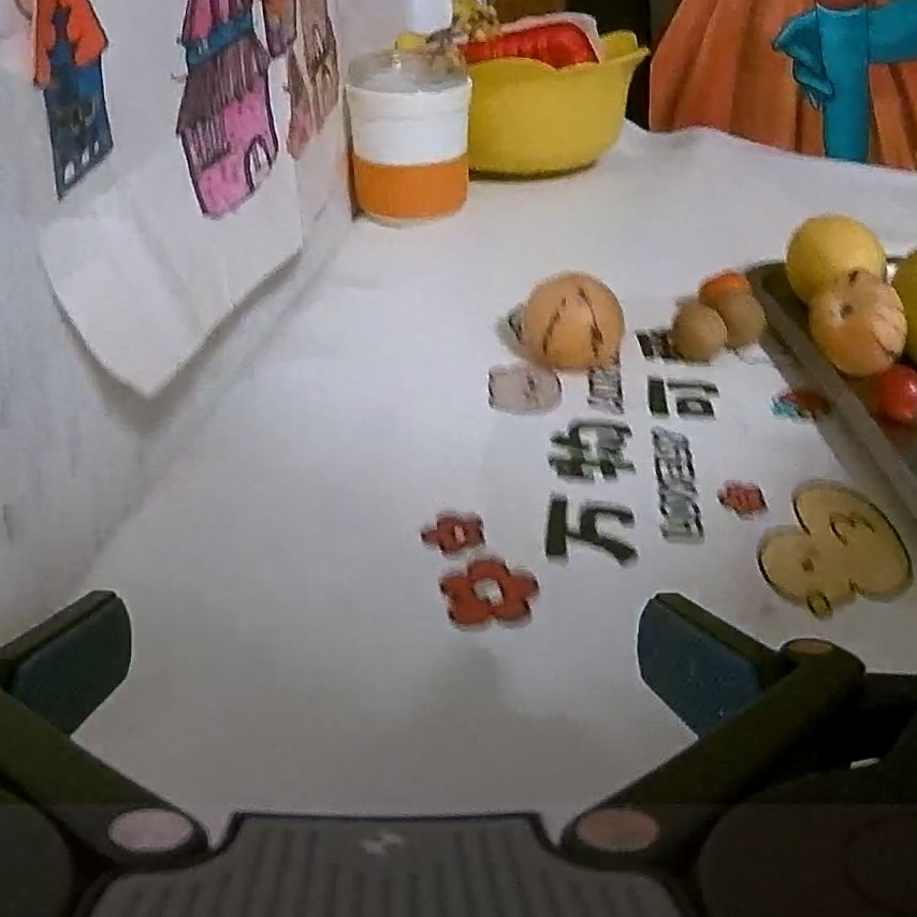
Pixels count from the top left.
Can I get the width of the orange-and-white cup? Tell me briefly.
roughly 7.5 cm

Measure the yellow bowl at pixel column 540, row 119 to the orange-and-white cup at pixel column 409, row 105, straight line. Tell me briefly.
About 11.7 cm.

